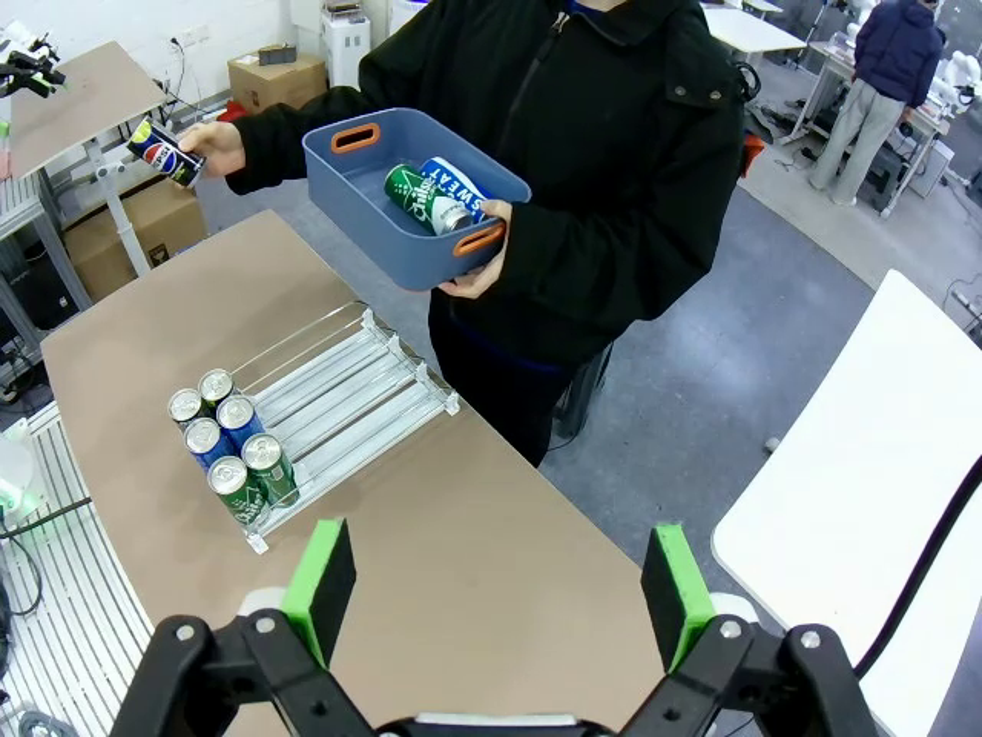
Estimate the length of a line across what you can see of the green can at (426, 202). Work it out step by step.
True size ≈ 5.0 cm
Opposite edges: (413, 217), (439, 189)
Apparent size = √((439 − 413)² + (217 − 189)²) = 38 px
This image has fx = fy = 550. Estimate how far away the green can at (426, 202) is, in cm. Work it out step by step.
Depth = focal length × true size ÷ apparent size = 550 × 5.0 ÷ 38 = 72.4 cm
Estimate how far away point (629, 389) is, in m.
2.03
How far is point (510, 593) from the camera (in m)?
0.71
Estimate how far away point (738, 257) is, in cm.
257.0
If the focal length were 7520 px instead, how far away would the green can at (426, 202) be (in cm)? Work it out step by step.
Depth = focal length × true size ÷ apparent size = 7520 × 5.0 ÷ 38 = 989.5 cm
